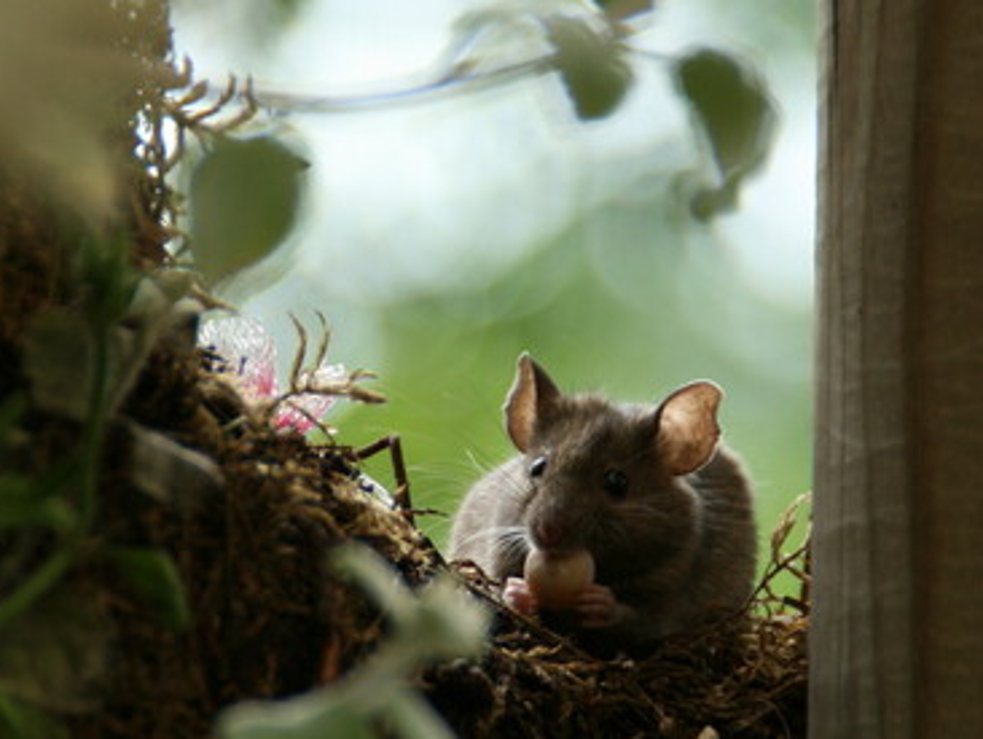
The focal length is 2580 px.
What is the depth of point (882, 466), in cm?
80.0
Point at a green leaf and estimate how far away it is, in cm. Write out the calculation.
Location: (726, 122)
Opposite edges: (718, 52), (734, 205)
Apparent span = √((734 − 718)² + (205 − 52)²) = 154 px
Physical span ≈ 3.3 cm
Distance from the camera = focal length × physical span / apparent span = 2580 × 3.3 / 154 = 55.3 cm
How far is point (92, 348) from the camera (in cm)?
65.5
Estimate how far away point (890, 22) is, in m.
0.807
